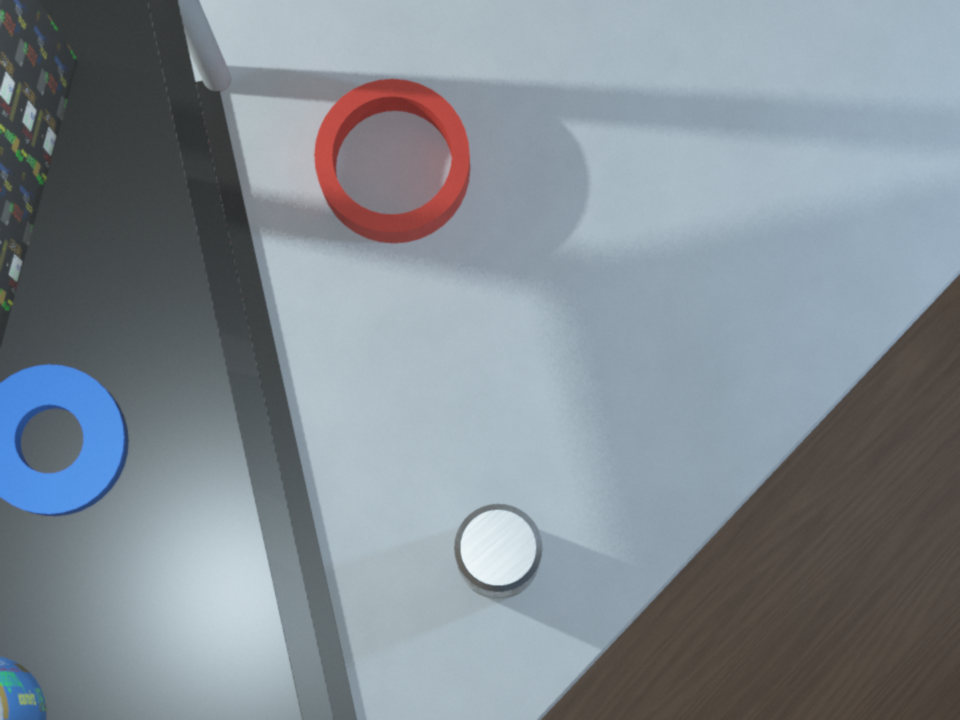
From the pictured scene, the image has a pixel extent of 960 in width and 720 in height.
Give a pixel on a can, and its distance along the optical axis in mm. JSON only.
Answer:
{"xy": [498, 551], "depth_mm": 1806}

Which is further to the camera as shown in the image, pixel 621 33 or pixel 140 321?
pixel 621 33

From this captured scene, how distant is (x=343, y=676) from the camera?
192.6 centimetres

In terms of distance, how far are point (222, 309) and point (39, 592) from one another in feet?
1.04

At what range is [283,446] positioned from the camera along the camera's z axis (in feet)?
6.38

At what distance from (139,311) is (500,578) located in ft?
1.47

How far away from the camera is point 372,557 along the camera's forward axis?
1940 mm

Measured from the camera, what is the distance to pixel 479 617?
1.94 meters

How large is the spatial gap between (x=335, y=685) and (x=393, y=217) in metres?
0.30

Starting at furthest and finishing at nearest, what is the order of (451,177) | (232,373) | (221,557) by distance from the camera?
(451,177), (232,373), (221,557)

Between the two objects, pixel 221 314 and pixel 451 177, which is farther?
pixel 451 177

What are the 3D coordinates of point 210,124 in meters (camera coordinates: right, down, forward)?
(-0.175, -0.153, 1.967)

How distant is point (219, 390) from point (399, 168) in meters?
0.57

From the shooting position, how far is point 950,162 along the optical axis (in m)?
1.97

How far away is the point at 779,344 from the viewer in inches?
76.93

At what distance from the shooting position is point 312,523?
76.28 inches

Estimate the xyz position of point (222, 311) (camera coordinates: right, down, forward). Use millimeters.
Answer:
(-144, -27, 1687)

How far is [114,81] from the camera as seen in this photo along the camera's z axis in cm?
143.3
